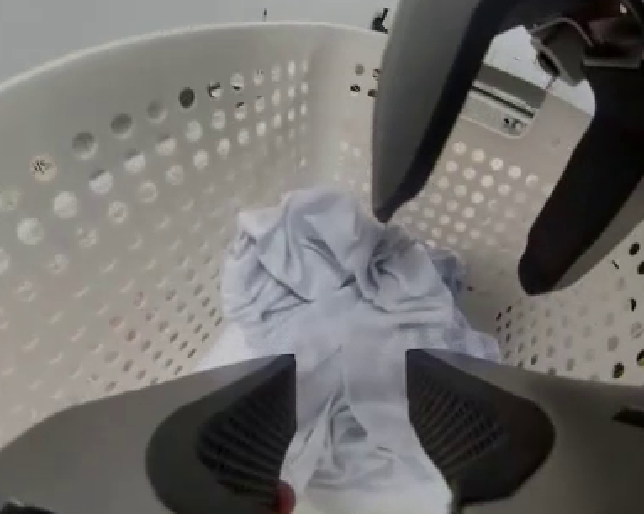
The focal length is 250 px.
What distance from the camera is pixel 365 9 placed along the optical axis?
6.529ft

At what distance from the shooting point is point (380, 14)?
7.362 feet

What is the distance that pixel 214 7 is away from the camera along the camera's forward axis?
3.318 feet

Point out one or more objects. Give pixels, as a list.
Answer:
- basket (39, 229)

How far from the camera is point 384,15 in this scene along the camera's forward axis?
221.0 centimetres
